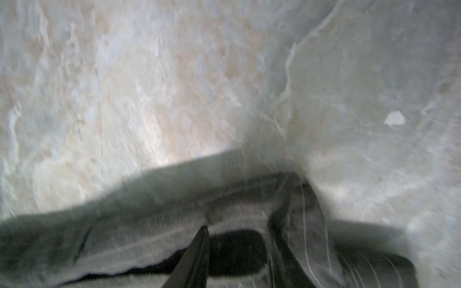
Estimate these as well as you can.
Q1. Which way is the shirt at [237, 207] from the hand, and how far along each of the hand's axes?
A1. right: 0.1 in, up: 0.4 in, forward: 0.4 in

